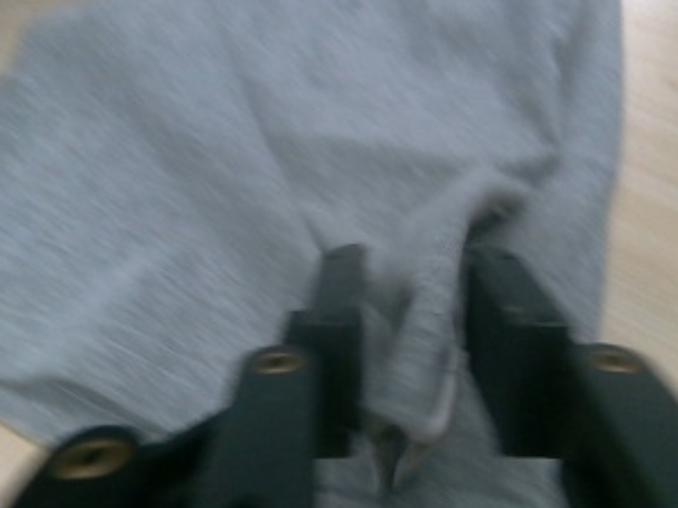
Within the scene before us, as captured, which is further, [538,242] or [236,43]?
[236,43]

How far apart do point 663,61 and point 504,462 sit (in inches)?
7.29

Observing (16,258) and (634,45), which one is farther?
(634,45)

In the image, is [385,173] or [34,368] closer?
[34,368]

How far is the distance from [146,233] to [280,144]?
0.056 meters

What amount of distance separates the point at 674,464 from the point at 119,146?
19.1 cm

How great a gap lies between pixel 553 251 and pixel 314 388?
0.110 meters

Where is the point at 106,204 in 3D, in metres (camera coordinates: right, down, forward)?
(-0.081, -0.017, 0.174)

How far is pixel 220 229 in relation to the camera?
167 mm

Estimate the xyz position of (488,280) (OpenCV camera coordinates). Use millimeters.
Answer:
(27, 5, 86)

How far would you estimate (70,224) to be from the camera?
17.2cm

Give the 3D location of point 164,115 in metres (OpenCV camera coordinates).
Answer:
(-0.065, -0.052, 0.187)

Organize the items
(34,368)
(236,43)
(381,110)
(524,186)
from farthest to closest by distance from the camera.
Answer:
(236,43) → (381,110) → (524,186) → (34,368)

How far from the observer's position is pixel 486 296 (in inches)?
3.31

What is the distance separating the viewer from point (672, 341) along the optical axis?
140mm

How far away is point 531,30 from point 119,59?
0.167m

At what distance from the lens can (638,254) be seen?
0.153m

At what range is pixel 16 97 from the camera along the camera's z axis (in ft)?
0.649

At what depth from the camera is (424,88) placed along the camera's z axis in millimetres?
188

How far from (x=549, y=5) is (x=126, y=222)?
19.0 centimetres

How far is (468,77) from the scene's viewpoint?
18.9 centimetres

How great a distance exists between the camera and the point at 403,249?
143 millimetres

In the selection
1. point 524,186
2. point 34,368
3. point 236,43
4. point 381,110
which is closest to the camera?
point 34,368
